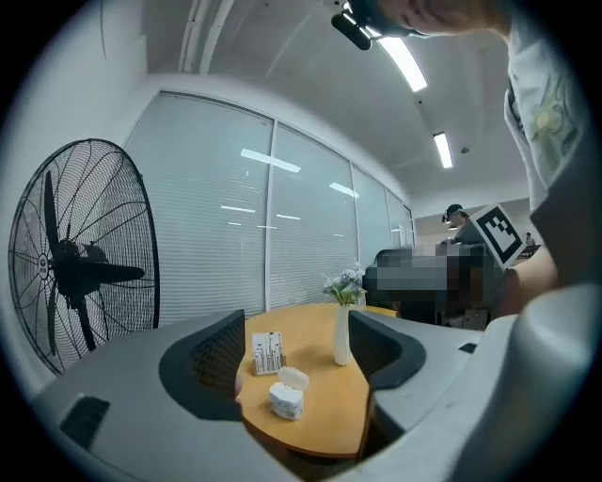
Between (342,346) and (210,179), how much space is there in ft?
3.656

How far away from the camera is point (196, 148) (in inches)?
29.03

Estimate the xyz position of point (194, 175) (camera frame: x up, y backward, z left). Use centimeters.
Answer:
(41.7, -73.7, 67.9)

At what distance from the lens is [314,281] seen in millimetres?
1212

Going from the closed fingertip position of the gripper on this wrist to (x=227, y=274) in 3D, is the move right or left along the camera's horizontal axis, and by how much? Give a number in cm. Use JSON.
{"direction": "left", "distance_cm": 46.6}

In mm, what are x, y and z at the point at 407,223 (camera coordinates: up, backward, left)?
(444, -3166, -2785)

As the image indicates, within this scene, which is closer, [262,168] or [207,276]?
[207,276]

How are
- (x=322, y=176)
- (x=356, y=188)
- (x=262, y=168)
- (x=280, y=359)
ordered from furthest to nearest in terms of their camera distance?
(x=356, y=188) > (x=322, y=176) > (x=262, y=168) > (x=280, y=359)

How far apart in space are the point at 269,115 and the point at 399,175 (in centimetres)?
336.5

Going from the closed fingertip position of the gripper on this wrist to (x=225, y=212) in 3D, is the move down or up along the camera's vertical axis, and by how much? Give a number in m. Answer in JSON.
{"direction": "up", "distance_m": 0.237}

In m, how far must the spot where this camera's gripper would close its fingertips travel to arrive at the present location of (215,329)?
0.073

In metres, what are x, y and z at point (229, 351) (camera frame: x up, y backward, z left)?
(-0.061, -0.061, 0.039)

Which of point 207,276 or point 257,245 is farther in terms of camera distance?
point 257,245

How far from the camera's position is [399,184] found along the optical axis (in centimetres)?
307.1

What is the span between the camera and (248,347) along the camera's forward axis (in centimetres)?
47.0

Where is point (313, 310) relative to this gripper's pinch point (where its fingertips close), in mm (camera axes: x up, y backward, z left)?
(-436, -827, -85)

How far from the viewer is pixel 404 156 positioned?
2.407 meters

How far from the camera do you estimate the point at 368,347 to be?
62 mm

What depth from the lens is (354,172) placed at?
5.949 feet

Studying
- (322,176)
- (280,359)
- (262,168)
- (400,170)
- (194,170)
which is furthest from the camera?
(400,170)

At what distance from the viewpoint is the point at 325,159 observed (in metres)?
1.483

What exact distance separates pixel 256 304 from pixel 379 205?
231.9 centimetres

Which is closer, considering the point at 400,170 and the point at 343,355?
the point at 343,355

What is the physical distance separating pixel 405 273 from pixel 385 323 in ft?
0.262

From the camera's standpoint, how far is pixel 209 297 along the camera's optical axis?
738 mm

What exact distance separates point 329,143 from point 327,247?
1277 millimetres

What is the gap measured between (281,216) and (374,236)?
151.8 centimetres
